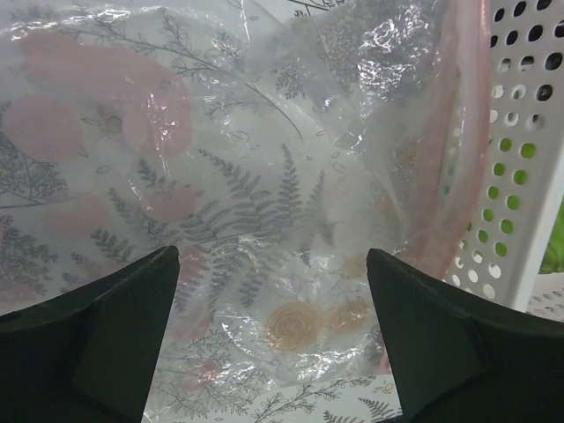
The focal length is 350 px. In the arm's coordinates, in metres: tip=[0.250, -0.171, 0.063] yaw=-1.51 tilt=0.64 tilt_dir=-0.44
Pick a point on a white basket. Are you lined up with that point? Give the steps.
White basket: pixel (498, 259)
Spot straight below the gripper: (244, 222)
Gap right in the image ≈ 0.098 m
Gap up in the image ≈ -0.003 m
Image right, in the arm's axes = (cos(yaw), sin(yaw)) = (cos(-1.51), sin(-1.51)) = (0.061, -0.998)
Image up, in the arm's axes = (-sin(yaw), cos(yaw)) = (0.998, 0.061)
Move = gap right · image right + gap up · image up = 0.098 · (0.061, -0.998) + (-0.003) · (0.998, 0.061) = (0.003, -0.098) m
New position = tip + move = (0.250, -0.171) + (0.003, -0.098) = (0.253, -0.269) m
Length of the move = √(0.003² + (-0.098)²) = 0.098 m
Lined up (within 0.02 m)? 0.098 ≥ 0.02, so no
